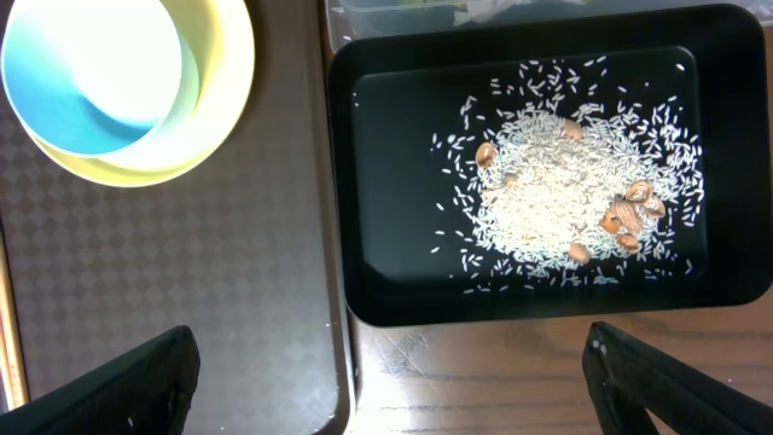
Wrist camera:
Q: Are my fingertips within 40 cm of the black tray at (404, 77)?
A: Yes
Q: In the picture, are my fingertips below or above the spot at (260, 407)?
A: Above
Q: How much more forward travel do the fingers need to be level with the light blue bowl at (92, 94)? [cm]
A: 23.5 cm
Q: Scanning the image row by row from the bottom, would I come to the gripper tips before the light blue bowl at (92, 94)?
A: Yes
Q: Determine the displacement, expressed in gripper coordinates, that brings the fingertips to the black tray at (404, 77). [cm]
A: Right: 1.4 cm; up: 4.4 cm; forward: 23.1 cm
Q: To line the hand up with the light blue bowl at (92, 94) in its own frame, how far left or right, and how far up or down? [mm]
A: Left: 224 mm; up: 32 mm
